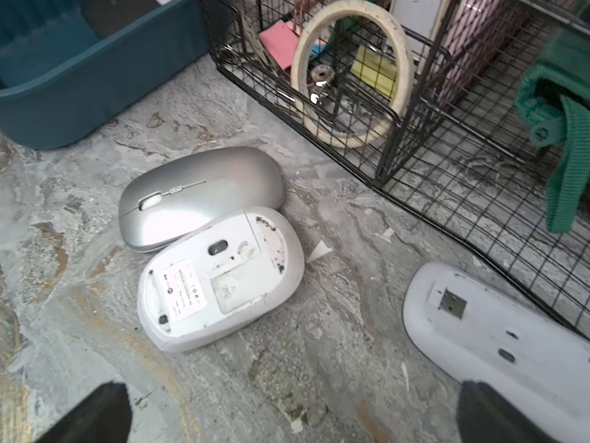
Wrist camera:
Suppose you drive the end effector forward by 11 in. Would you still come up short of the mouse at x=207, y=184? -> No
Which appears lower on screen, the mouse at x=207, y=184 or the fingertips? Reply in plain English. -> In the frame, the fingertips appear lower than the mouse at x=207, y=184.
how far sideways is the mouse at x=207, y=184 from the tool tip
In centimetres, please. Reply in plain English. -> Seen from the wrist camera, the mouse at x=207, y=184 is offset from the fingertips by 6.3 cm to the left.
